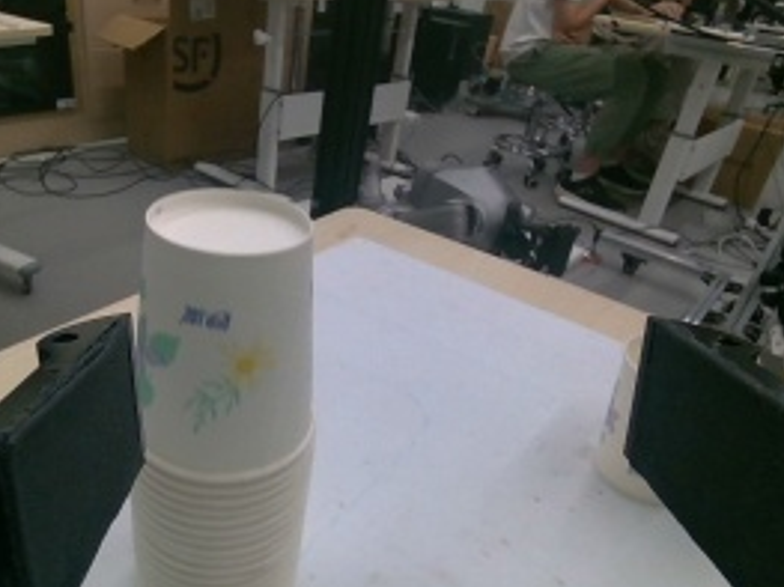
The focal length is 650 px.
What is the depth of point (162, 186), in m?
2.40
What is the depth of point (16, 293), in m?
1.67
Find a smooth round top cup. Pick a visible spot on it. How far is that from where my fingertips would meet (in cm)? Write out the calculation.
Where the fingertips would meet: at (383, 387), depth ≈ 11.4 cm
Smooth round top cup: at (225, 221), depth ≈ 21.5 cm
Forward = object depth - fingertip depth = 21.5 - 11.4 = 10.1 cm
Right of the fingertips ≈ -4.4 cm
Down from the fingertips ≈ -4.8 cm
Distance = √(forward² + right² + down²) = √(10.1² + (-4.4)² + (-4.8)²) = 12.0 cm
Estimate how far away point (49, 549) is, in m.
0.07
